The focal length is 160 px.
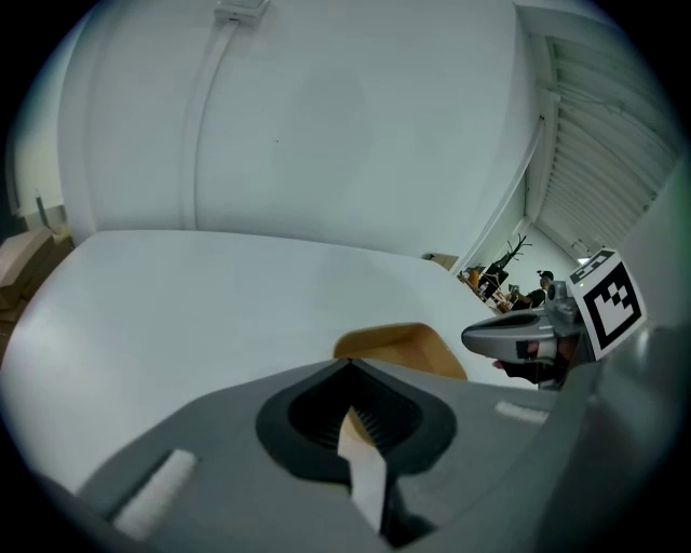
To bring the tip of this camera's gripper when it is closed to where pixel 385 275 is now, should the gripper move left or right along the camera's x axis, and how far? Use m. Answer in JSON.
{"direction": "right", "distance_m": 0.090}

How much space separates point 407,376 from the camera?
7.5 cm

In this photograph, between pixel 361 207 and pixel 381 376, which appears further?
pixel 361 207

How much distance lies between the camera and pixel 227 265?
24.7cm

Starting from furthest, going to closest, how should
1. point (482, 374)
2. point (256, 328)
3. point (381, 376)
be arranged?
point (482, 374) → point (256, 328) → point (381, 376)

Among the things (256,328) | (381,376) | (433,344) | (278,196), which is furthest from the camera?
(278,196)

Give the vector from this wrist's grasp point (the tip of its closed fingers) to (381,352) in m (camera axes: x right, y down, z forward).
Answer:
(0.039, 0.050, 0.107)

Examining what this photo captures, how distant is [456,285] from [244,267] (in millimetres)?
664

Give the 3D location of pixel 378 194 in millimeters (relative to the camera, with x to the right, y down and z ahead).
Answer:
(98, -276, 490)

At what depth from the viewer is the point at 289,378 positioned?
73mm

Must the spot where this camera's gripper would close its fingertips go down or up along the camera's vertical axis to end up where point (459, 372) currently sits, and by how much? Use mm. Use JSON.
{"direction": "down", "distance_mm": 71}

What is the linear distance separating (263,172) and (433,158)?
1.877 ft

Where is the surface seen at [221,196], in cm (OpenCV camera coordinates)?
(-28.5, -18.9, 28.9)

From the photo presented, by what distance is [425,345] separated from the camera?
22.2cm

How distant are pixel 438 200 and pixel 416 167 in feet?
0.817

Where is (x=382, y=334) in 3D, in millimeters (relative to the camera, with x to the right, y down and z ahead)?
(45, 72, 205)

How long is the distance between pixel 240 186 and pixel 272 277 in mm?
236

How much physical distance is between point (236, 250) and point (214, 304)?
14.0 cm

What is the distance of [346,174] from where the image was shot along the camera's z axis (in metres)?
0.398

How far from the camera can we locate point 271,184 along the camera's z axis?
13.00 inches

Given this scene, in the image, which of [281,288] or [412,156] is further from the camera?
[412,156]

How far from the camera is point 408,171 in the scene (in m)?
0.477

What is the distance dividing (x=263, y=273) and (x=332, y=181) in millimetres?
302

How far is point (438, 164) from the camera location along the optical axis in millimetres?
509

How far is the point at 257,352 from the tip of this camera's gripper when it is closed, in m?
0.130

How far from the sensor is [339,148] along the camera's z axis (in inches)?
13.48

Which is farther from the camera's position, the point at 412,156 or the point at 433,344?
the point at 412,156
